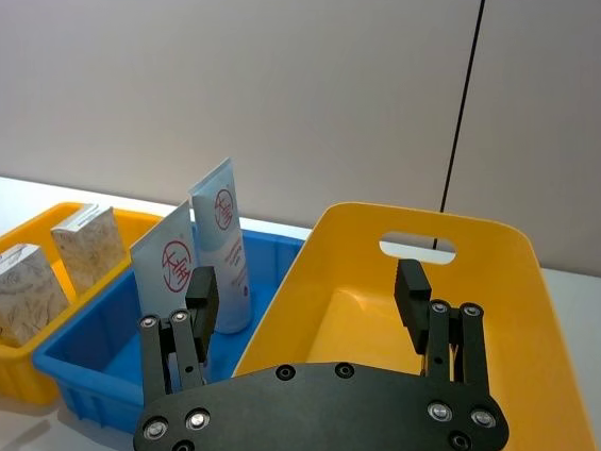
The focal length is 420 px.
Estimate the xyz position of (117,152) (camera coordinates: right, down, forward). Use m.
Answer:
(-0.294, -0.117, 0.664)

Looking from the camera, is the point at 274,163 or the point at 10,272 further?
the point at 274,163

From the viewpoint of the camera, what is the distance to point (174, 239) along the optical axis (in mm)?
296

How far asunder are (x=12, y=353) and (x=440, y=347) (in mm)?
330

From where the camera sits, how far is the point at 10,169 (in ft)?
2.504

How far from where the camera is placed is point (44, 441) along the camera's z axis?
13.11 inches

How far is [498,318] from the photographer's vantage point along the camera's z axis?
393 mm

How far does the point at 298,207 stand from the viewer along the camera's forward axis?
611mm

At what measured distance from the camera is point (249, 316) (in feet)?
1.441

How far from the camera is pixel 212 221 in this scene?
0.356m

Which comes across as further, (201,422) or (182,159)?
(182,159)

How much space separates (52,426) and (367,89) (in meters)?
0.460

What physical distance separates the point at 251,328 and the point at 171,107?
1.111 ft

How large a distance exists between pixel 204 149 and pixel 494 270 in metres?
0.414

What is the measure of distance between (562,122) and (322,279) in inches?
11.86

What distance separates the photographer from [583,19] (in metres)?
0.394

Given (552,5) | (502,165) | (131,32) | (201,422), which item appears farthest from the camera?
(131,32)

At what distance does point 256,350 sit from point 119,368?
0.187 m

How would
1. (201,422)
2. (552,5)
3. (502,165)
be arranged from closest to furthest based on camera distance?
1. (201,422)
2. (552,5)
3. (502,165)

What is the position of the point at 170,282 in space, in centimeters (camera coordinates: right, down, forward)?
(-9.3, 4.1, 29.5)

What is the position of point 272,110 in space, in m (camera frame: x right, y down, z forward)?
(-0.036, -0.149, 0.541)

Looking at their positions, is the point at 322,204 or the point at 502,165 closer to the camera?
the point at 502,165

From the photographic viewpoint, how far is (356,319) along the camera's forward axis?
18.00 inches
